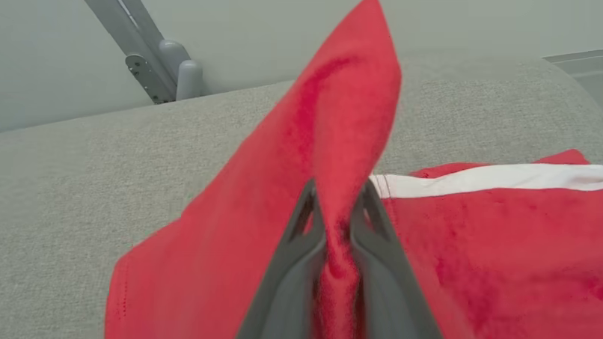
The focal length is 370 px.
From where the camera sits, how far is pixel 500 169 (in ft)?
0.725

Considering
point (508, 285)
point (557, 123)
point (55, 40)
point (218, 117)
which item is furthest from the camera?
point (55, 40)

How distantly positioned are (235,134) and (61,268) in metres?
0.161

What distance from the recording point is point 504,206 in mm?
205

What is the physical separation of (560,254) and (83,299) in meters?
0.298

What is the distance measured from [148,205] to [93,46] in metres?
0.378

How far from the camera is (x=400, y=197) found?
219 mm

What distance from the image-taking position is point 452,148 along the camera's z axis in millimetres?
268

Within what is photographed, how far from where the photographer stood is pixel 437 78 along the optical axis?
322 mm

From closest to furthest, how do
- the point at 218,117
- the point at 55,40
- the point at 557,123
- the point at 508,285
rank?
the point at 508,285, the point at 557,123, the point at 218,117, the point at 55,40

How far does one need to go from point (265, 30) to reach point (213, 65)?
0.107 metres

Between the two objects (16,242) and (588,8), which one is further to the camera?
(588,8)

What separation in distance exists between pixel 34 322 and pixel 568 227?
0.343m

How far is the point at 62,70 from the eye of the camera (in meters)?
0.575

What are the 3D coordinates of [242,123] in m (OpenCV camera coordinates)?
(-0.052, -0.041, 0.328)

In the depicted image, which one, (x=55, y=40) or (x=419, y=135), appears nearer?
(x=419, y=135)

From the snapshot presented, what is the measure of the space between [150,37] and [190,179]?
0.351m

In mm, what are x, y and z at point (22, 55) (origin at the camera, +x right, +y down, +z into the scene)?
(-411, -169, 546)

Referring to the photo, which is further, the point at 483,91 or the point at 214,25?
the point at 214,25

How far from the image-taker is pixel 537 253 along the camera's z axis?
0.191 meters

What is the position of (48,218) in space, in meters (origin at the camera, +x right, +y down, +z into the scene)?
(-0.201, 0.039, 0.300)

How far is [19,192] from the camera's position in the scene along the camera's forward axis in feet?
1.058

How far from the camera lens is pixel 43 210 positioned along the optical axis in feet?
1.002
